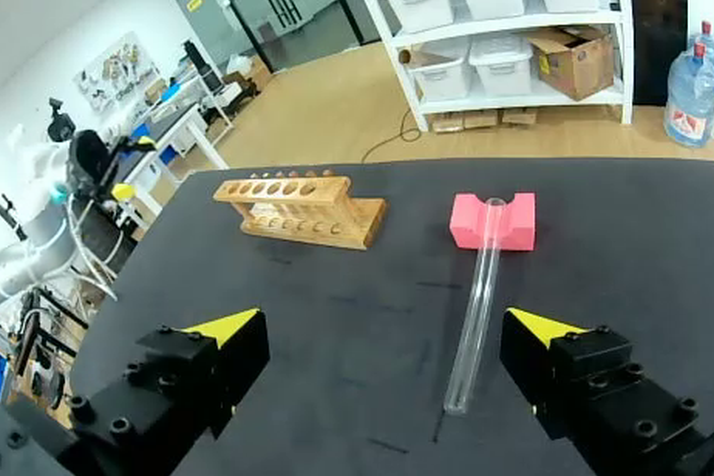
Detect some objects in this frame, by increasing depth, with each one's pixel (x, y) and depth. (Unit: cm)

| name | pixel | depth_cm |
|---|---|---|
| clear glass test tube | [459, 388] | 23.2 |
| pink foam block | [516, 226] | 28.0 |
| wooden test tube rack | [311, 209] | 43.7 |
| brown cardboard box | [577, 62] | 117.2 |
| white plastic storage bin | [501, 62] | 135.0 |
| white metal shelf | [543, 95] | 140.3 |
| white plastic storage bin | [452, 78] | 154.7 |

